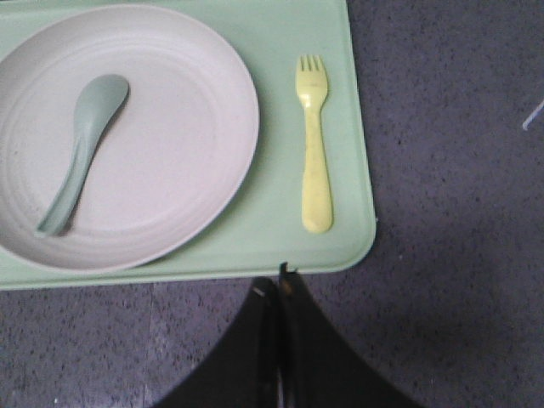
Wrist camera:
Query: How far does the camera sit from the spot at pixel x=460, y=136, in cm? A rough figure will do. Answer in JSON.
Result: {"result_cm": 33}
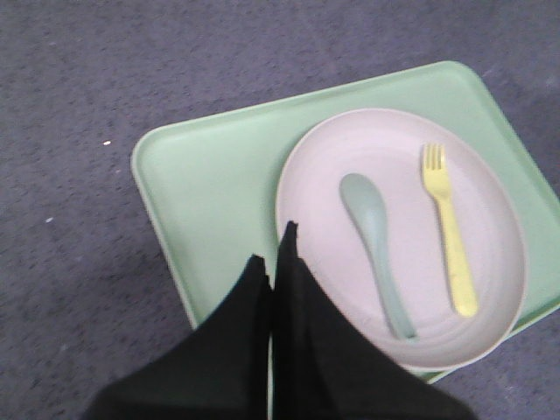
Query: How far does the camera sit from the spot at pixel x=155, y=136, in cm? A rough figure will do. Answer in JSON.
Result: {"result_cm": 35}
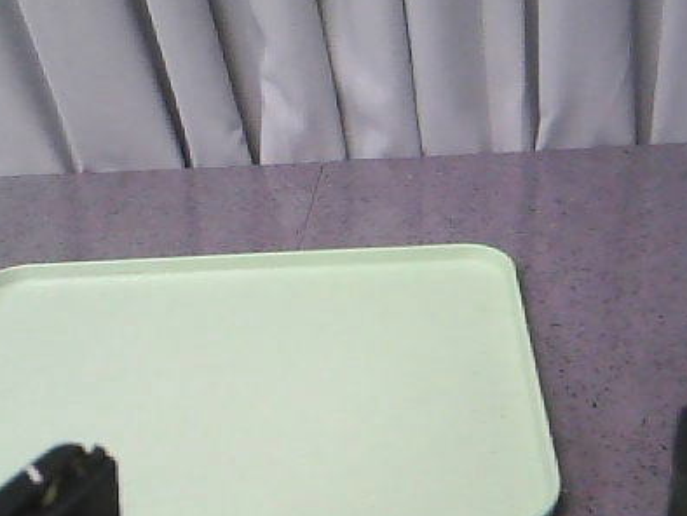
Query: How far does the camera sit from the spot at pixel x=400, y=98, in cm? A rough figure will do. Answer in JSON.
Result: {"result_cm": 77}
